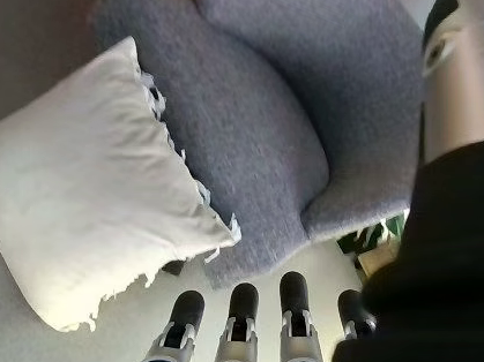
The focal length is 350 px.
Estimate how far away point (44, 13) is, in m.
0.912
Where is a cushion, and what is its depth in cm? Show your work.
Position in the image: (79, 187)
Opposite edges: (38, 99), (140, 273)
Apparent size = √((140 − 38)² + (273 − 99)²) = 202 px
Actual size ≈ 31.9 cm
Distance = focal length × actual size ÷ apparent size = 350 × 31.9 ÷ 202 = 55.3 cm
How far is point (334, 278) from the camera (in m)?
1.550
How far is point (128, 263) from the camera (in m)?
0.551
